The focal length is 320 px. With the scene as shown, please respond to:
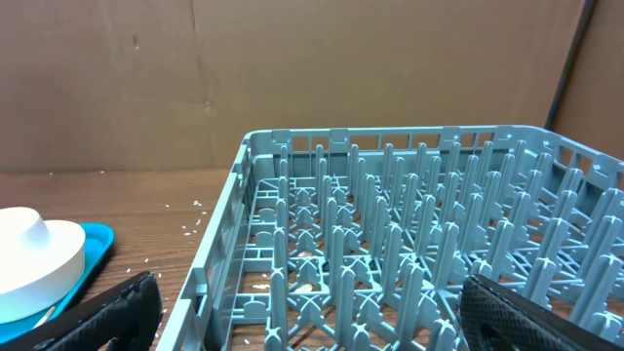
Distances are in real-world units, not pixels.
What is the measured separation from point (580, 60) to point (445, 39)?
0.852 feet

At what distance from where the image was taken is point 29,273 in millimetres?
285

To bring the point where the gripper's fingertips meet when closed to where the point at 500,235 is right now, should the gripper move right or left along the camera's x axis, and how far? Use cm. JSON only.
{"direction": "right", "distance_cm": 18.4}

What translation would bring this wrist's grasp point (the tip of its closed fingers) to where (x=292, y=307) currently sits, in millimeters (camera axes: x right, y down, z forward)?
(-16, 92, 204)

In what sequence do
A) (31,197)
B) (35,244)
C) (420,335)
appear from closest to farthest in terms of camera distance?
(420,335) < (35,244) < (31,197)

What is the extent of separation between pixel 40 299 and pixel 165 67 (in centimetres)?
39.3

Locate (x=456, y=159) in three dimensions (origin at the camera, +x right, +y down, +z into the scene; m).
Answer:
(0.233, -0.023, 0.498)

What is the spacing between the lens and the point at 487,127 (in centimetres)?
51.3

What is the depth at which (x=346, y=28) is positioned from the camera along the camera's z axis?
53.4 cm

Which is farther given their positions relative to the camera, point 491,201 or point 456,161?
point 456,161

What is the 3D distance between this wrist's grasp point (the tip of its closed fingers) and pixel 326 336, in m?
0.220

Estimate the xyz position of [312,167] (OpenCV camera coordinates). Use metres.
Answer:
(0.006, -0.011, 0.523)

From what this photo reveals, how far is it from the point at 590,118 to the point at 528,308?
683 millimetres

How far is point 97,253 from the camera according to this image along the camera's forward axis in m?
0.373

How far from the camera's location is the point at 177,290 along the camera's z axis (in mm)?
337

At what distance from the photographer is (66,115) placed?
1.875 feet

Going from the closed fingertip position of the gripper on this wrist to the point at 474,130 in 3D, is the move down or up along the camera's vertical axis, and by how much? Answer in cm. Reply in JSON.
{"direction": "up", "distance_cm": 10.6}

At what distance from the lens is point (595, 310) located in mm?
275

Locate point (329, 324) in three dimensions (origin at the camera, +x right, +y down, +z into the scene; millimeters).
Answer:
(19, 140, 295)

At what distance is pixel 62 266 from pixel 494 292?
14.41 inches

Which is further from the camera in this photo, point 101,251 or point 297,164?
point 297,164

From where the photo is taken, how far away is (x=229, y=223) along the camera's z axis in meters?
0.296

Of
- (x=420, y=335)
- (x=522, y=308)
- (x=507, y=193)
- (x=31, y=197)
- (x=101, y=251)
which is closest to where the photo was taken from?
(x=522, y=308)

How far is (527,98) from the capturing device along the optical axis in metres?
0.605

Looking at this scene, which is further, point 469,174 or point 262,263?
point 469,174

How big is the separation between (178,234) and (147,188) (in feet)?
0.572

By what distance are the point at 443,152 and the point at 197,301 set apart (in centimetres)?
44.8
